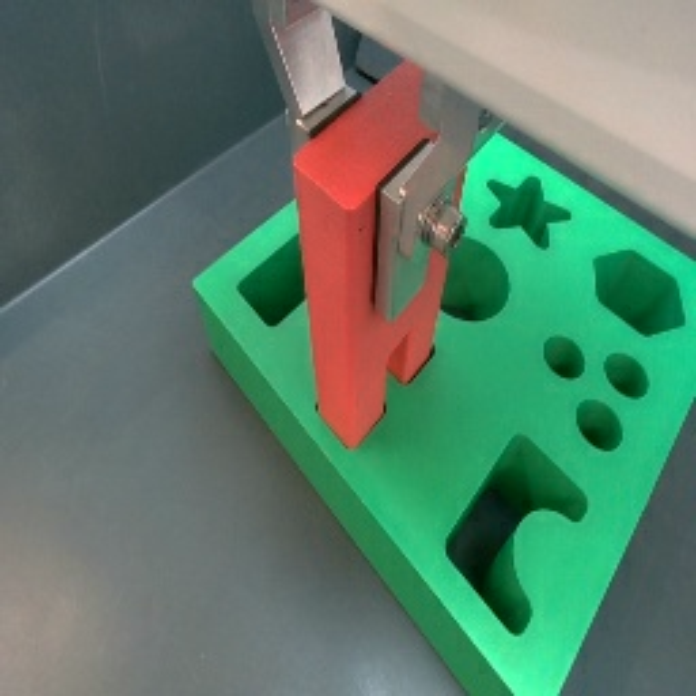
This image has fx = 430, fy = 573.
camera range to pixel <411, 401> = 20.9 cm
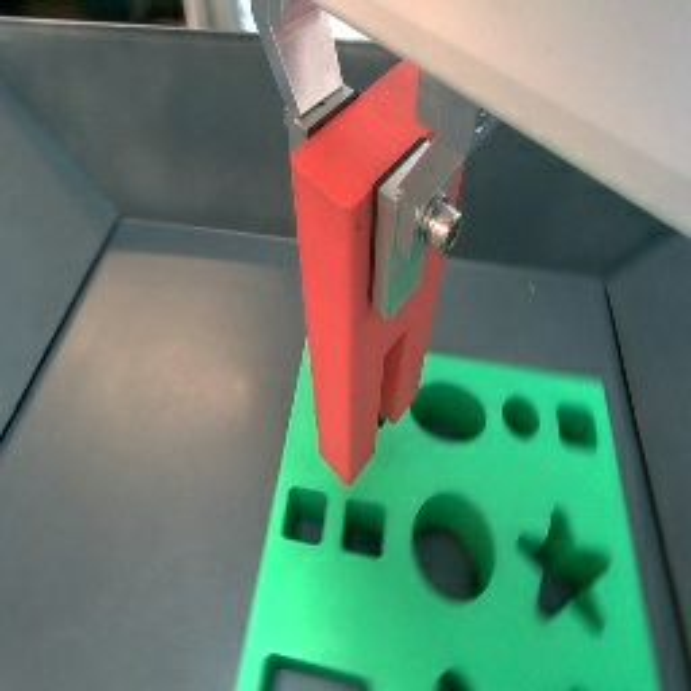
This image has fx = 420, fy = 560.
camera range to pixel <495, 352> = 39.0 cm
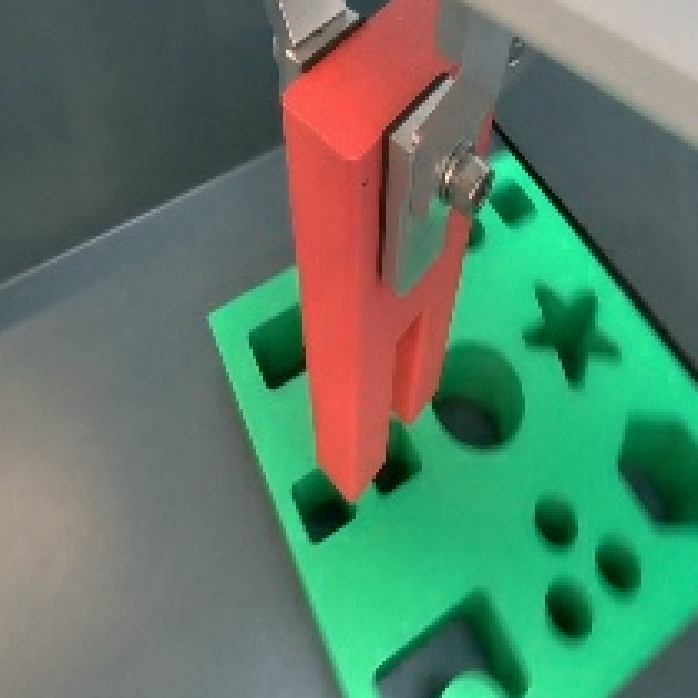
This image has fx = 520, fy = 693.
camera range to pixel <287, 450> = 27.2 cm
